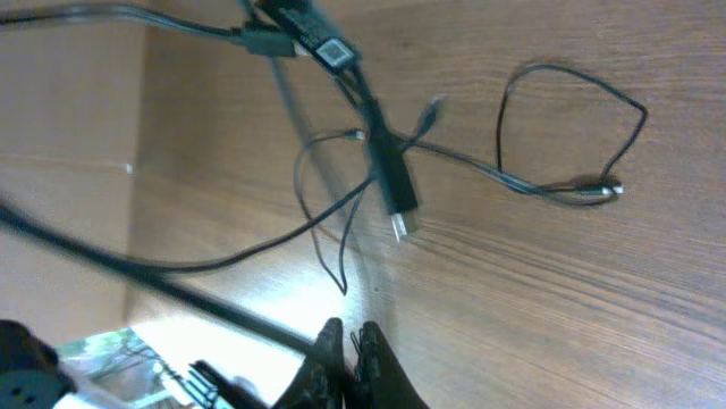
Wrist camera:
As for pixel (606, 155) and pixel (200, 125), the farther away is pixel (200, 125).
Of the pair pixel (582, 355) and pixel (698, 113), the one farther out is pixel (582, 355).
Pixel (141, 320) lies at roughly 85 cm from the camera.
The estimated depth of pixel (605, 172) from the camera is 30 cm.
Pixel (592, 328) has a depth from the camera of 30 cm.
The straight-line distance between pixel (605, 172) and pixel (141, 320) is 94 cm.
